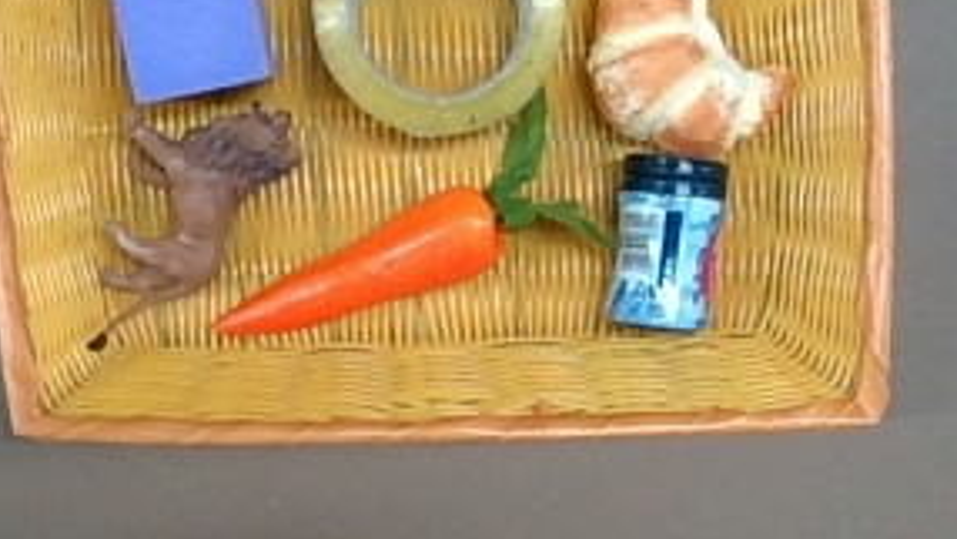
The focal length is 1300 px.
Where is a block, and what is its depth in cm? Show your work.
Location: (192, 18)
Opposite edges: (119, 31), (264, 4)
Apparent size = √((264 − 119)² + (31 − 4)²) = 147 px
True size ≈ 6.2 cm
Distance from the camera = focal length × true size / apparent size = 1300 × 6.2 / 147 = 54.8 cm
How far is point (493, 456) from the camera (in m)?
0.624
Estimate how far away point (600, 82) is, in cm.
57.8
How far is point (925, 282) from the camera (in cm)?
61.9
